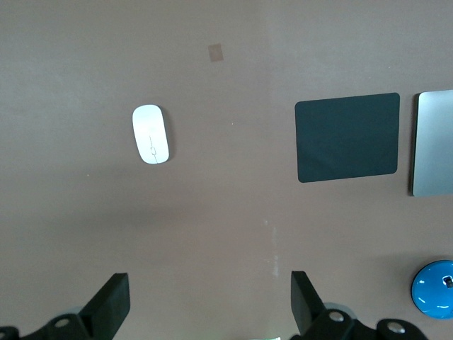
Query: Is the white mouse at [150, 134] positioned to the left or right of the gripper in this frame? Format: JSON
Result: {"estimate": "left"}
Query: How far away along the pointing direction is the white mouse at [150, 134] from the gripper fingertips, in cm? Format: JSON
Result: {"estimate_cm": 37.6}
